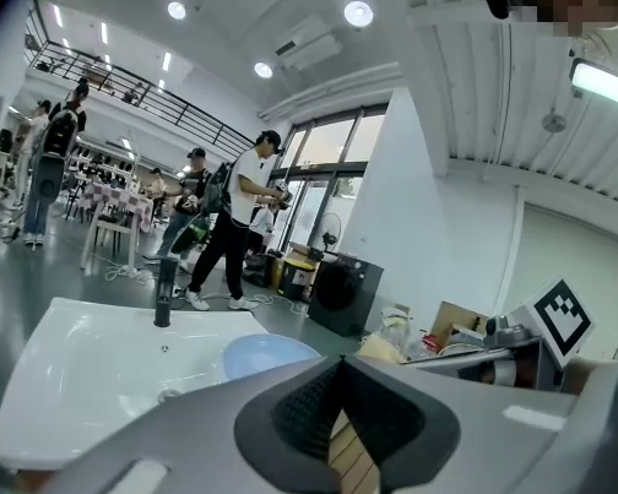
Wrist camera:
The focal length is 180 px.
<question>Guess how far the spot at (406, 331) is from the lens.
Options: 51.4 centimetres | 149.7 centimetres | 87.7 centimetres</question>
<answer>149.7 centimetres</answer>
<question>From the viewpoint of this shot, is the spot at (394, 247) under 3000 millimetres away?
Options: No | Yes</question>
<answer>Yes</answer>
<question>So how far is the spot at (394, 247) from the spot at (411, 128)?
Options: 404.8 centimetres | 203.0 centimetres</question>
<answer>203.0 centimetres</answer>
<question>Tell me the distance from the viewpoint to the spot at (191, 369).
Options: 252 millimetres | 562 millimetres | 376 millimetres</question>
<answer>376 millimetres</answer>
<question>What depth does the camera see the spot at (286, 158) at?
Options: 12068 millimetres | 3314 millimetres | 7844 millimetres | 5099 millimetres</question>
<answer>5099 millimetres</answer>
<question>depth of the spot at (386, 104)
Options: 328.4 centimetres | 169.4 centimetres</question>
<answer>328.4 centimetres</answer>
